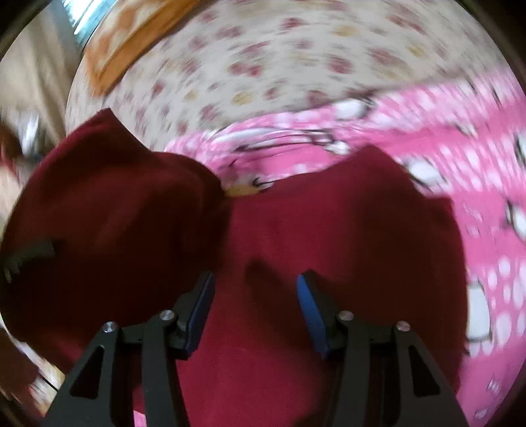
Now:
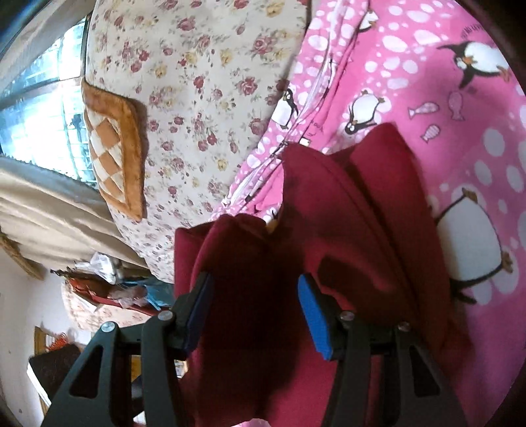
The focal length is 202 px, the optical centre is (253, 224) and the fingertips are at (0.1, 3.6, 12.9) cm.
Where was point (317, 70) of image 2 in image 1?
[409, 114]
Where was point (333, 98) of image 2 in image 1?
[402, 142]
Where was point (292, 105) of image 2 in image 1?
[365, 114]
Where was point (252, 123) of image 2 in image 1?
[313, 92]
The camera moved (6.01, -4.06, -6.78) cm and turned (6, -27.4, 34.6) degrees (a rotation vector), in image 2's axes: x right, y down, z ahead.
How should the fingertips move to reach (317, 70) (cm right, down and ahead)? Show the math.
Match in image 1: (409, 114)
Lens distortion: too large to triangulate
Depth ≈ 15.7 cm
Right of the camera ≈ 6.7 cm
Down from the camera ≈ -16.1 cm
Offset = (right, down, depth) - fingertips = (6.7, -16.1, 15.7) - (0.1, 3.6, 12.9) = (6.6, -19.7, 2.8) cm
Would closing now pinch that exact spot? no
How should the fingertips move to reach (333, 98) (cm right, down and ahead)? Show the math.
Match in image 1: (402, 142)
Lens distortion: too large to triangulate
Depth ≈ 17.2 cm
Right of the camera ≈ 8.5 cm
Down from the camera ≈ -13.5 cm
Offset = (right, down, depth) - fingertips = (8.5, -13.5, 17.2) - (0.1, 3.6, 12.9) = (8.4, -17.1, 4.3) cm
Would closing now pinch that exact spot? no
